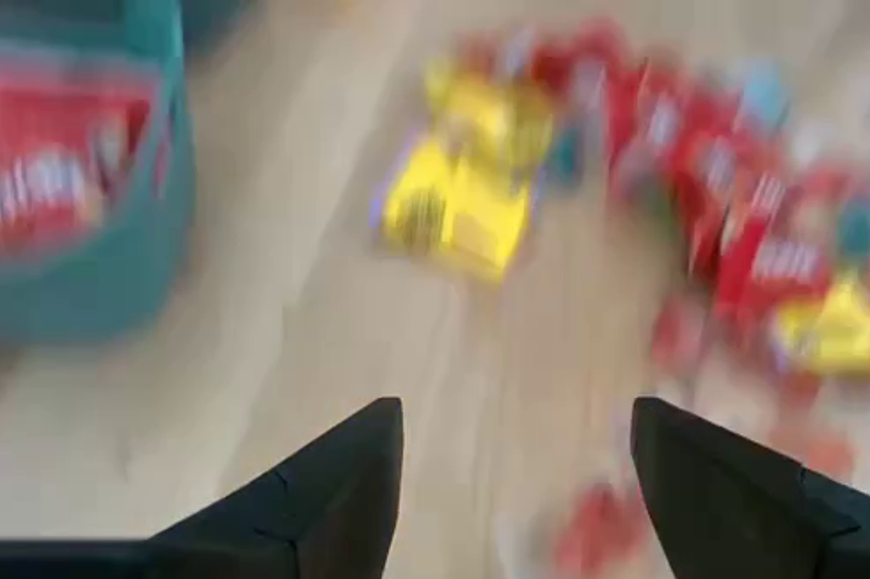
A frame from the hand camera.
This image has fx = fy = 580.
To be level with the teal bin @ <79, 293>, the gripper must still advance 99mm.
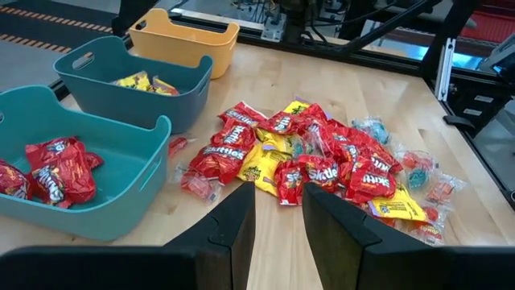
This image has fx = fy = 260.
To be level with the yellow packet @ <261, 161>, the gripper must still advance 241mm.
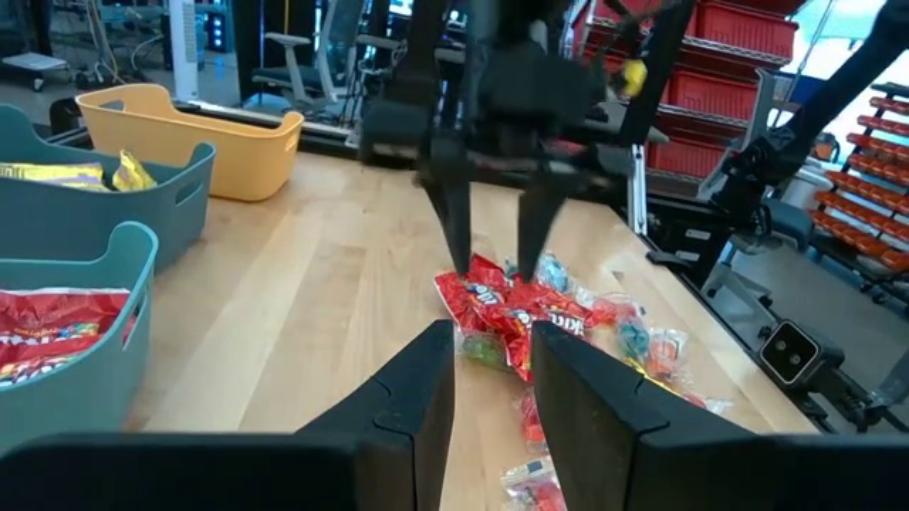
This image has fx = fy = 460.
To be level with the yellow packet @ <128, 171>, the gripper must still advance 285mm.
